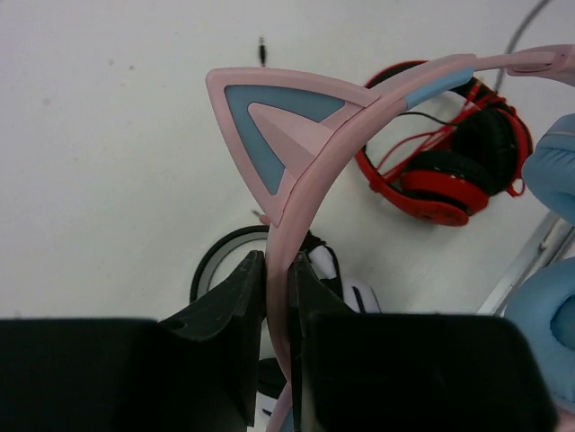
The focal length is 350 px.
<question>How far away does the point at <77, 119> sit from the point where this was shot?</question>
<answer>0.41 m</answer>
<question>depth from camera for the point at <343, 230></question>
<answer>0.39 m</answer>
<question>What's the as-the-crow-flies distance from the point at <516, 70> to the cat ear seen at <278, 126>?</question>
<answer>0.09 m</answer>
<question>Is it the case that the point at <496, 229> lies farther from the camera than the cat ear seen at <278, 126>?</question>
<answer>Yes</answer>
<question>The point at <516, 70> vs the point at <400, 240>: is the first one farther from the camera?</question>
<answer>No</answer>
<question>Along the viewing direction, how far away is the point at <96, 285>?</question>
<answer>0.37 m</answer>
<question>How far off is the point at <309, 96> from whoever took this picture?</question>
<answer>0.11 m</answer>
